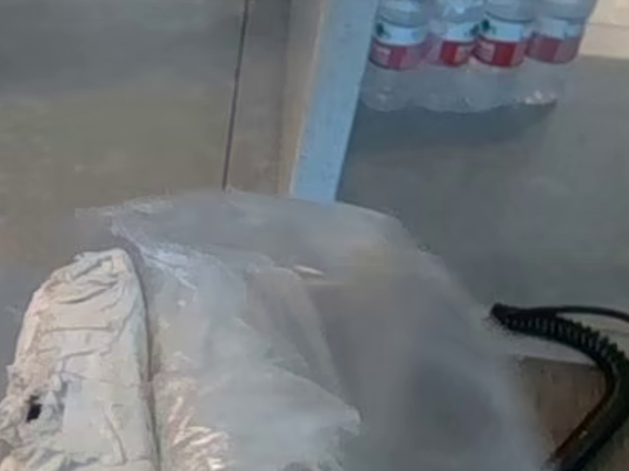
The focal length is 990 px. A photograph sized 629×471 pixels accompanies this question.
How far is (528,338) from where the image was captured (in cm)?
104.8

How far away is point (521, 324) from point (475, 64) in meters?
0.375

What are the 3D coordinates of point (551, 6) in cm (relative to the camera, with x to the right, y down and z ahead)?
(25.3, -25.5, 125.0)

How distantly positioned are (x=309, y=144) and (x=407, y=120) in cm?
43.9

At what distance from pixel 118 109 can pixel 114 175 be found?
0.400 ft

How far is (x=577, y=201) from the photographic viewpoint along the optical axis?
3.990 feet

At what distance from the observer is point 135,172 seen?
114.0 cm

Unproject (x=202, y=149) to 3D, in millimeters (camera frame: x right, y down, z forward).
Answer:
(-135, -102, 1185)

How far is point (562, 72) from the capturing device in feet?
4.335

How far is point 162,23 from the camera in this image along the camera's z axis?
1.368 metres

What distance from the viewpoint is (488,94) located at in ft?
4.292

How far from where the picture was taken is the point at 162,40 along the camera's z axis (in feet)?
4.388

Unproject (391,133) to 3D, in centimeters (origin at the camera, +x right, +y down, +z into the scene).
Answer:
(8.2, -12.0, 126.2)

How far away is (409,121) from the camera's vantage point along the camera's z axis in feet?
4.211

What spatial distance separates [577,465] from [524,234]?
0.310 meters

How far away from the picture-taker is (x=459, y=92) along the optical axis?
1.295 meters

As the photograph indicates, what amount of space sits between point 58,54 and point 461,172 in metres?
0.525
